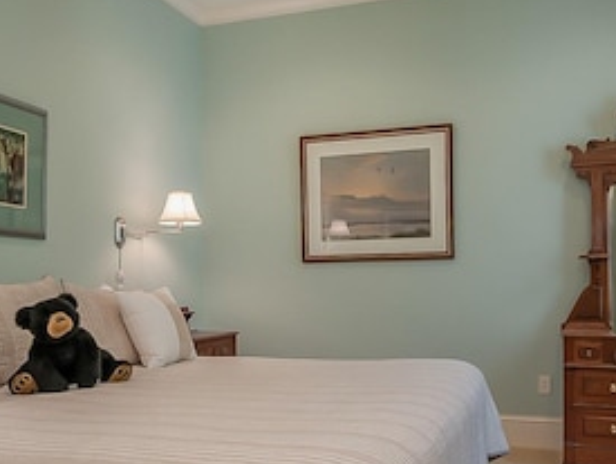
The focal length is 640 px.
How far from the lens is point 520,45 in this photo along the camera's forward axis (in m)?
4.15

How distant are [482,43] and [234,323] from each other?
2.61m

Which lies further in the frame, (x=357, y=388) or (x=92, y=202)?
(x=92, y=202)

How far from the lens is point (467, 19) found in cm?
428

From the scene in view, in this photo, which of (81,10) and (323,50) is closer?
(81,10)

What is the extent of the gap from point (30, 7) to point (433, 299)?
287cm

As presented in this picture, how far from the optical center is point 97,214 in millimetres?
3752

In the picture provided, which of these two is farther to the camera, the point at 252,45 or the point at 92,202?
the point at 252,45

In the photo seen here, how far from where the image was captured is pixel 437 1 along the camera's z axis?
4.36 meters

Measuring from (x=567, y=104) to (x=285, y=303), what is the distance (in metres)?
2.32

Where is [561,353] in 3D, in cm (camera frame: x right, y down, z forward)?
(161, 77, 393)

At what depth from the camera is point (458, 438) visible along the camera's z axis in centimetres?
205

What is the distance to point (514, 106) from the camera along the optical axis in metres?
4.15

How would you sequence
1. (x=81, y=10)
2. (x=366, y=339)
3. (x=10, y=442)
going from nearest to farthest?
(x=10, y=442)
(x=81, y=10)
(x=366, y=339)

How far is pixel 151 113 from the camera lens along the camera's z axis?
4.30 m

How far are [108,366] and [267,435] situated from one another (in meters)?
1.32

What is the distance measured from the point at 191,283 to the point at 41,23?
1986 millimetres

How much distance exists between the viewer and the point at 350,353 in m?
4.45

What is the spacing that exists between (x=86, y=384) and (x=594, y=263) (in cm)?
296

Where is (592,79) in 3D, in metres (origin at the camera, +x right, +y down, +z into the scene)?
(1.79, -0.94, 4.00)

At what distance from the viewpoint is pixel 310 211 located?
4592mm

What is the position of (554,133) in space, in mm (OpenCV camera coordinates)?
(1573, -614, 4046)

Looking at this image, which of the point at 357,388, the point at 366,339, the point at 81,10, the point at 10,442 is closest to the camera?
the point at 10,442
